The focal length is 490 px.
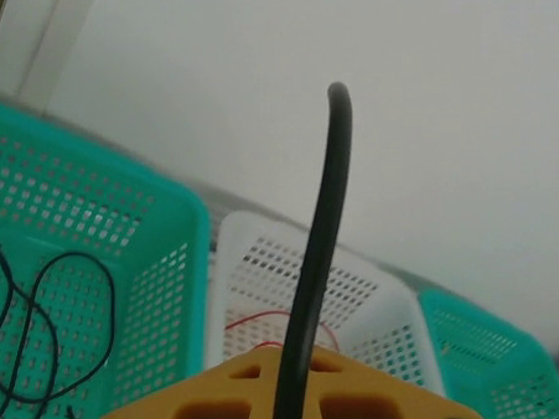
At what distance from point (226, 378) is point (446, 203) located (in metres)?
0.551

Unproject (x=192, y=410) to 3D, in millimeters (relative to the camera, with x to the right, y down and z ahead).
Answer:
(-13, 30, 72)

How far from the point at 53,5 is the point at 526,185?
0.532m

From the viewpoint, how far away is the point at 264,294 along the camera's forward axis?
53.8 centimetres

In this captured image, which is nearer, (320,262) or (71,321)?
(320,262)

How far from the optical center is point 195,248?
41.4 centimetres

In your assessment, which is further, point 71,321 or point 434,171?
point 434,171

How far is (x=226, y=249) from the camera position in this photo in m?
0.435

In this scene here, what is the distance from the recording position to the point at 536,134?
50.9 cm

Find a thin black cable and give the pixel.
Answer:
[326, 217]

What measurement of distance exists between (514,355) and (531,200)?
0.809 feet

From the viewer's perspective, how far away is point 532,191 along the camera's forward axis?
22.39 inches

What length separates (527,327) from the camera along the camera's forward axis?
0.795 meters

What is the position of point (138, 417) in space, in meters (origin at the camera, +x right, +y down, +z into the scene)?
(-0.019, 0.028, 0.067)

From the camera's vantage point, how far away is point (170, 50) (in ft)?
1.466

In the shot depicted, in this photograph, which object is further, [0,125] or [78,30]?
[78,30]

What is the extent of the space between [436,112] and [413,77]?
51mm

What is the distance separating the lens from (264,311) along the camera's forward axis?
54.9cm
